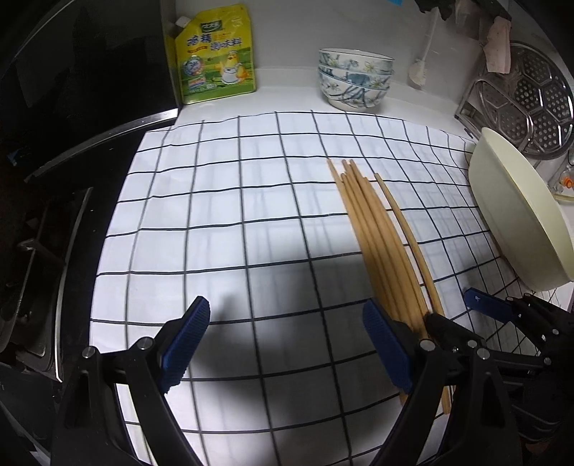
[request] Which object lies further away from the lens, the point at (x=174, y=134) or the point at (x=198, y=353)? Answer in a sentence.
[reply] Between the point at (x=174, y=134) and the point at (x=198, y=353), the more distant from the lens is the point at (x=174, y=134).
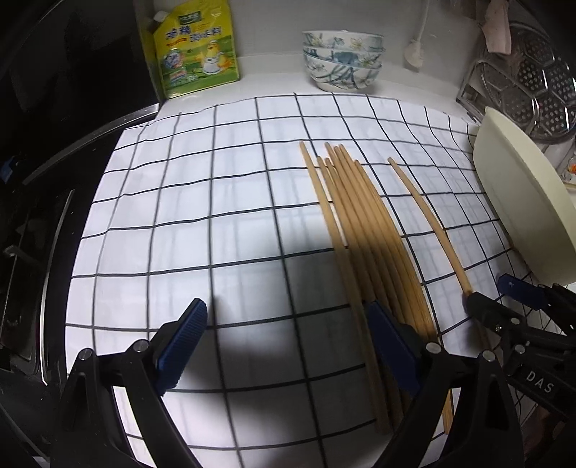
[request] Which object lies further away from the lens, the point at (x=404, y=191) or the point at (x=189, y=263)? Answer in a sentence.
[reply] Between the point at (x=404, y=191) and the point at (x=189, y=263), the more distant from the lens is the point at (x=404, y=191).
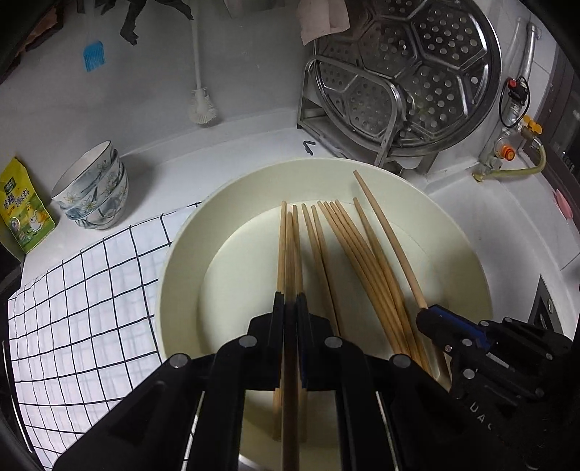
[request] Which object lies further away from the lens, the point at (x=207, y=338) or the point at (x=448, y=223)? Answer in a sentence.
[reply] Between the point at (x=207, y=338) and the point at (x=448, y=223), the more distant from the lens is the point at (x=448, y=223).
